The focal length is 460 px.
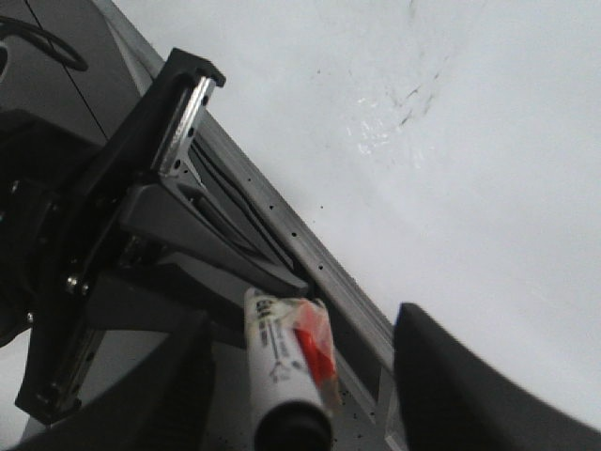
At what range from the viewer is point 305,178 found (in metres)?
0.311

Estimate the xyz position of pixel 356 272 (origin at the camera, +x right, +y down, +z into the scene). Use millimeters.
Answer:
(32, 34, 278)

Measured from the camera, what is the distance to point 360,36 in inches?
11.46

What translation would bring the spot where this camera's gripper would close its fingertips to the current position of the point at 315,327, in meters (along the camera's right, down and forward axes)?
(0.002, 0.001, 0.017)

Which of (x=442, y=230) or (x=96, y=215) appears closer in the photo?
(x=96, y=215)

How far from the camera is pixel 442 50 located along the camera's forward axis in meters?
0.253

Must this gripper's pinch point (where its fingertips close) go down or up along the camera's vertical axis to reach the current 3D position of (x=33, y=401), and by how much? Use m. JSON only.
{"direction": "down", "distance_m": 0.040}

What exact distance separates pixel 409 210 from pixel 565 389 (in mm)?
110

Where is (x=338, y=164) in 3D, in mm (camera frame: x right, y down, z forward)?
(22, -32, 293)

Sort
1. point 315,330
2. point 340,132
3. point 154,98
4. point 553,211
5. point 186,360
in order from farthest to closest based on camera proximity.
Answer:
1. point 340,132
2. point 553,211
3. point 154,98
4. point 315,330
5. point 186,360

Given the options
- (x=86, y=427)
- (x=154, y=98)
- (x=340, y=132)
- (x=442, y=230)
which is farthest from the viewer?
(x=340, y=132)

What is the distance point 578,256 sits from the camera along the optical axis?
20.2cm

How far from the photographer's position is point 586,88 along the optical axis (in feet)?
0.676

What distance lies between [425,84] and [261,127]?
0.133 metres

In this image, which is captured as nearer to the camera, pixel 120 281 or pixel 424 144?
pixel 120 281

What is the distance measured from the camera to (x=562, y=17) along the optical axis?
21.5 cm

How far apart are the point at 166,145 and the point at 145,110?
0.052ft

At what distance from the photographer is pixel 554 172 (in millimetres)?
212

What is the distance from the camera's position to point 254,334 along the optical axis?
5.16 inches

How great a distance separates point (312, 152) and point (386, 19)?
93mm

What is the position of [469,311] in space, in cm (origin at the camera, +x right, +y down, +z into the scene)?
(8.3, 4.8, 23.1)

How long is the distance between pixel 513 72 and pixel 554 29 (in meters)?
0.025

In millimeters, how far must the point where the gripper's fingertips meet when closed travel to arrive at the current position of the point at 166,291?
72

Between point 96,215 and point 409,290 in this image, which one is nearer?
point 96,215

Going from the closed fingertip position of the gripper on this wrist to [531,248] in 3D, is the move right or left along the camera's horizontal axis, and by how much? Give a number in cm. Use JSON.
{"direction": "right", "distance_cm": 10.5}

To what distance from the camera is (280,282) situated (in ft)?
0.532
